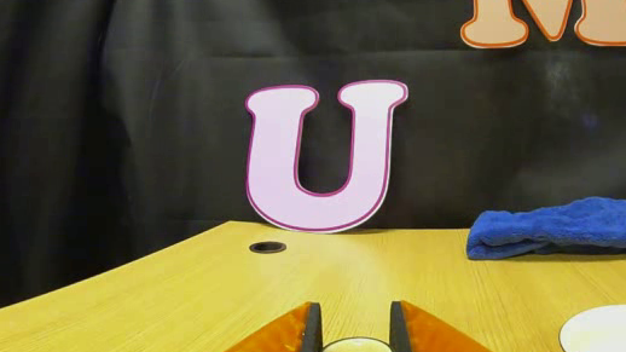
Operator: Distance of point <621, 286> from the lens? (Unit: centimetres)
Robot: Approx. 31.7 centimetres
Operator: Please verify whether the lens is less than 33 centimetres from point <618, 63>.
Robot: Nope
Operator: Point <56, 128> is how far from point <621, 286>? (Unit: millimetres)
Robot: Approx. 937 millimetres
